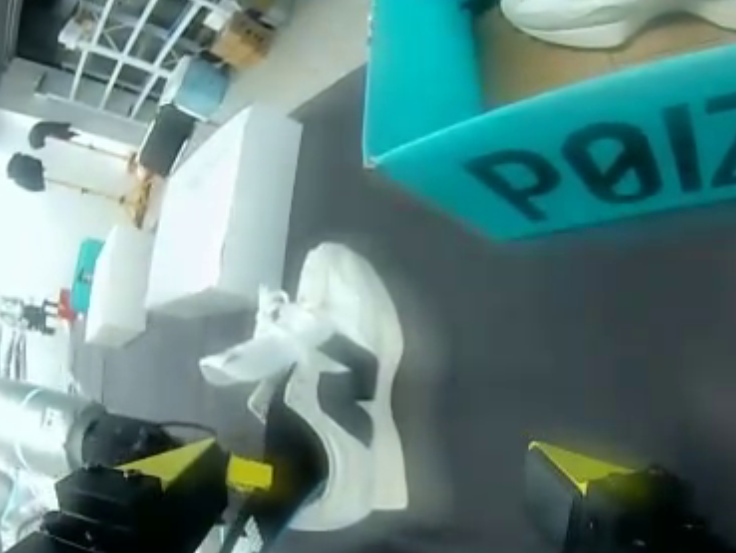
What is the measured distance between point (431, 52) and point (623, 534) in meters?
0.367

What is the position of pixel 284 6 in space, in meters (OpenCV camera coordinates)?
(-0.680, -2.157, 2.830)

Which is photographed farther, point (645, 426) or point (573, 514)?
point (645, 426)

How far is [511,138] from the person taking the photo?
0.203 m

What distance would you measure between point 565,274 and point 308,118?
1.596ft

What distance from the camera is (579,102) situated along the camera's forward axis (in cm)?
16.4

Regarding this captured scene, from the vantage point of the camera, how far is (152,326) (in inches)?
40.99

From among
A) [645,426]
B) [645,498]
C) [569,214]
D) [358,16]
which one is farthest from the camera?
[358,16]

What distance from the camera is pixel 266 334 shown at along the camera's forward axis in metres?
0.374

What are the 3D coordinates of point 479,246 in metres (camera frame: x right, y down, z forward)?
(0.099, -0.027, 0.365)

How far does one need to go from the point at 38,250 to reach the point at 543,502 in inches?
186.44

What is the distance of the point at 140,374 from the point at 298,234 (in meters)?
0.818

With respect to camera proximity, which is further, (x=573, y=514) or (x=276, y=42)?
(x=276, y=42)

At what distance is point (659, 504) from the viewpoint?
0.186 feet

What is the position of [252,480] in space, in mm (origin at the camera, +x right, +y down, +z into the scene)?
(-100, 173, 321)

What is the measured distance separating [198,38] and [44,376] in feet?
11.755

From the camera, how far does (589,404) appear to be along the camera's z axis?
0.868 ft

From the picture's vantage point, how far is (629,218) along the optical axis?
26.9 centimetres

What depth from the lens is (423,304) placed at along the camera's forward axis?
397mm

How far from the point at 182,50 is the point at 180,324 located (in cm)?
373.5

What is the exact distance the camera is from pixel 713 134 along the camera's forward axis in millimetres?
155

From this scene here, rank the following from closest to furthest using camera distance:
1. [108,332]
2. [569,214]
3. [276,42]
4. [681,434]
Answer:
[681,434]
[569,214]
[108,332]
[276,42]

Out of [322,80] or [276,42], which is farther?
[276,42]
